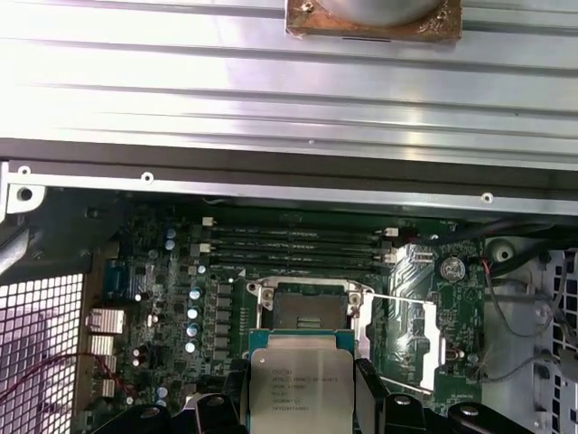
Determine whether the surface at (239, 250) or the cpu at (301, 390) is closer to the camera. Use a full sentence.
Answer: Weighing the surface at (239, 250) against the cpu at (301, 390) for camera distance, the nearer is the cpu at (301, 390).
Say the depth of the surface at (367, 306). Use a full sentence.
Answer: The estimated depth of the surface at (367, 306) from the camera is 0.277 metres.
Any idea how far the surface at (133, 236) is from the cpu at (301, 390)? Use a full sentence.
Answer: The distance from the surface at (133, 236) to the cpu at (301, 390) is 0.206 metres.
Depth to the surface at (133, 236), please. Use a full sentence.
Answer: From the viewpoint of this photo, the surface at (133, 236) is 0.290 metres away.
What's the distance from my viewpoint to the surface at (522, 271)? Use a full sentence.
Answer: In this image, the depth of the surface at (522, 271) is roughly 0.311 metres.
